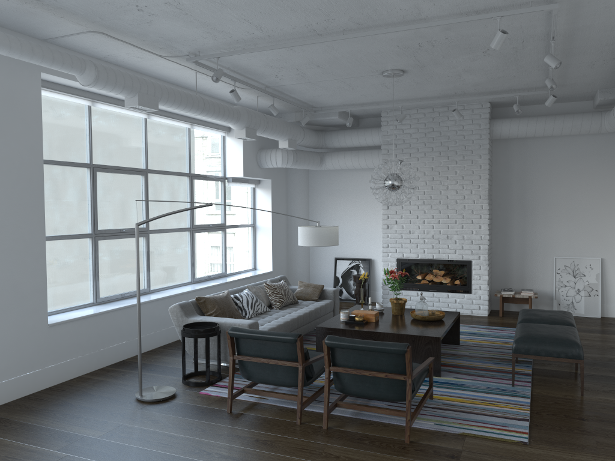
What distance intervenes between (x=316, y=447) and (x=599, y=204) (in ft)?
20.7

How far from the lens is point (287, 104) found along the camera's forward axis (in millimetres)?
7984

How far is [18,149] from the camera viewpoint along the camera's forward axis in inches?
185

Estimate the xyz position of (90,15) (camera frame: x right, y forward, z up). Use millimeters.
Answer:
(-1747, 4298, 1733)

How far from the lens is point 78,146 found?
20581 millimetres

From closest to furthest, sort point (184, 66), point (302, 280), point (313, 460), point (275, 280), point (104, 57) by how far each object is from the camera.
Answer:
point (313, 460) → point (104, 57) → point (184, 66) → point (275, 280) → point (302, 280)

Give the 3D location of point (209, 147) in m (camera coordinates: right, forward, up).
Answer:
(-7.61, 41.53, 6.49)

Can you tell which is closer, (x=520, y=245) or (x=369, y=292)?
(x=520, y=245)

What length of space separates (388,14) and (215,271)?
3690 cm

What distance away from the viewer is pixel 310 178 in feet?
32.1

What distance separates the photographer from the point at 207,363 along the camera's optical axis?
4.99 metres

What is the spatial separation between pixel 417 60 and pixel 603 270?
4626 mm

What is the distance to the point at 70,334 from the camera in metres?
5.23

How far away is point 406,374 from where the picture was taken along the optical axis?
3.83 m

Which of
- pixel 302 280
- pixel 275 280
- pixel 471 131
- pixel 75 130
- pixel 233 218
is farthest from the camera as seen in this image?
pixel 233 218

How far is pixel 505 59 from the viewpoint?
5658 mm

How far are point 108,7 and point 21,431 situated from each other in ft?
10.8

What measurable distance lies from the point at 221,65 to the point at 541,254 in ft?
18.4

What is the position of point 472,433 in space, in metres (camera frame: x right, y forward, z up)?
(1.20, 3.86, -1.47)

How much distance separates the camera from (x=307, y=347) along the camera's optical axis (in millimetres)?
6319

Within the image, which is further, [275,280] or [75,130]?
[75,130]

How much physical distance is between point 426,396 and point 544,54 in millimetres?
3699

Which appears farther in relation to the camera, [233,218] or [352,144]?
[233,218]
